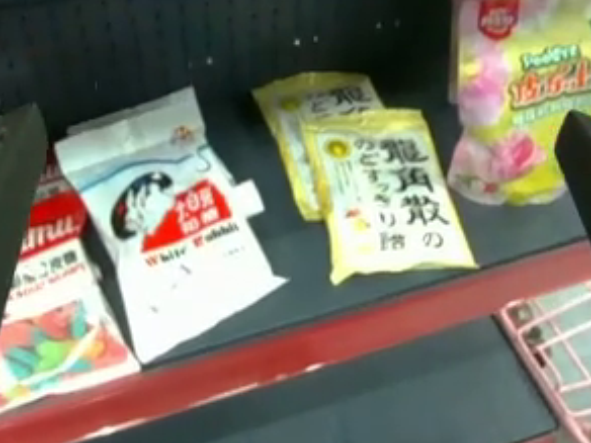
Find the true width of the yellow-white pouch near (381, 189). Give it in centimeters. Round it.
roughly 12cm
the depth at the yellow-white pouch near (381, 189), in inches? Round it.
25in.
